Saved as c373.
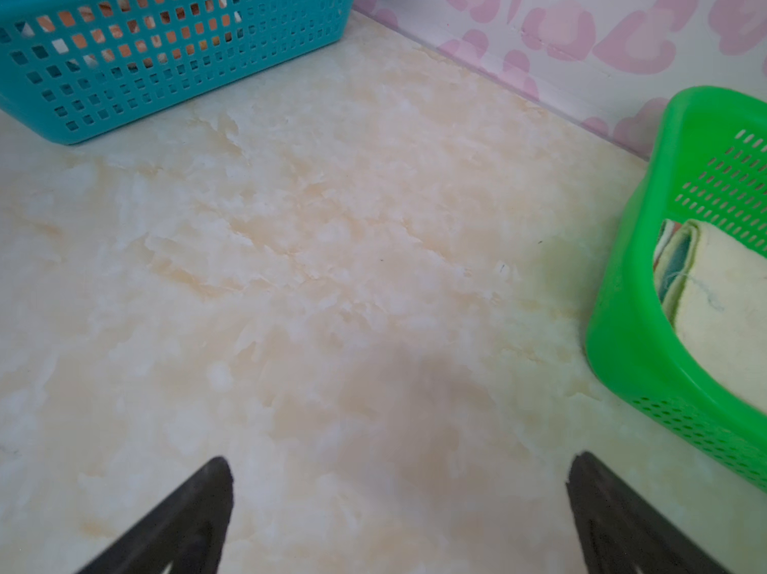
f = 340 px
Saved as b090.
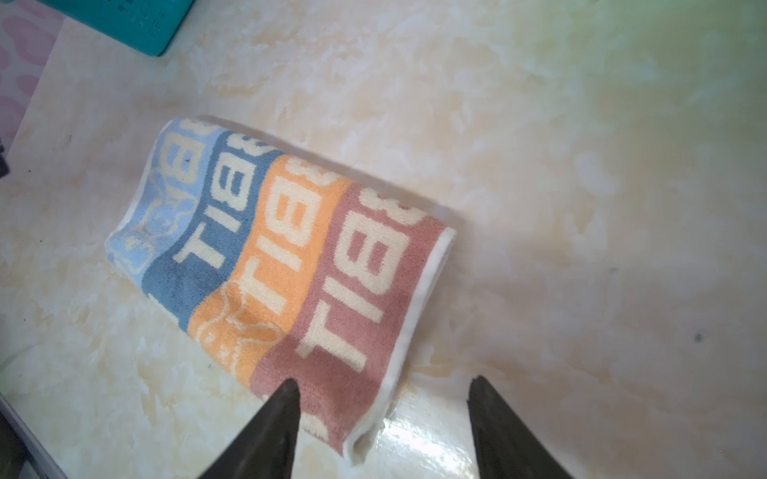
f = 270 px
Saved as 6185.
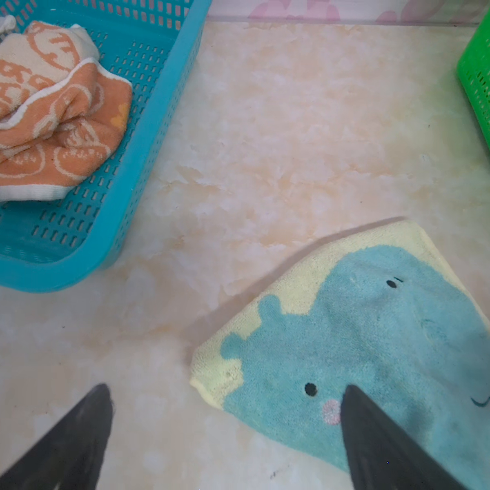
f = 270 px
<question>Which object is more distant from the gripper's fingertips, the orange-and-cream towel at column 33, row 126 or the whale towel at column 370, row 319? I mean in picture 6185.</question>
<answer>The orange-and-cream towel</answer>
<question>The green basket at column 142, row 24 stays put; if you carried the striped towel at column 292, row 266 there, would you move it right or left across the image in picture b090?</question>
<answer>Left</answer>
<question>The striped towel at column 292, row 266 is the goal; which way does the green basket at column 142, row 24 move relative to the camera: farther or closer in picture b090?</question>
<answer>Closer</answer>
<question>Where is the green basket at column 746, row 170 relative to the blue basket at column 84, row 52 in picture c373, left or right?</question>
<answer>Right</answer>
